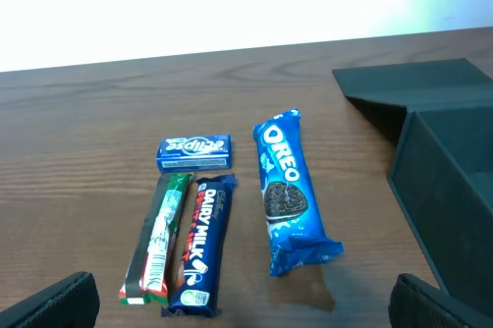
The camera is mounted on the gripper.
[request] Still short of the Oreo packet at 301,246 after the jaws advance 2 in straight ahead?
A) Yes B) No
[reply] A) Yes
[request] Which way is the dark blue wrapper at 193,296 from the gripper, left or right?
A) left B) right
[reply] A) left
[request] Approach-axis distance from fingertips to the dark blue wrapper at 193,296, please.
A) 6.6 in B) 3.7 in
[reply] B) 3.7 in
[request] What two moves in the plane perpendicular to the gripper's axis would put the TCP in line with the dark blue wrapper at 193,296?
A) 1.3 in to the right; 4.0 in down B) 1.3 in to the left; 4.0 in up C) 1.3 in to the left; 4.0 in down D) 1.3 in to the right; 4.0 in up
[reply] C) 1.3 in to the left; 4.0 in down
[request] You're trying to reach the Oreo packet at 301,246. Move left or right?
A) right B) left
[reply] A) right
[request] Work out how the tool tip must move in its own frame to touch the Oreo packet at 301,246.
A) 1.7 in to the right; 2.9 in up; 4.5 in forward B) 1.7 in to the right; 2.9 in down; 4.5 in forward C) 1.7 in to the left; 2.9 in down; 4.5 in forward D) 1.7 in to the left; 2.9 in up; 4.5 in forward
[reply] B) 1.7 in to the right; 2.9 in down; 4.5 in forward
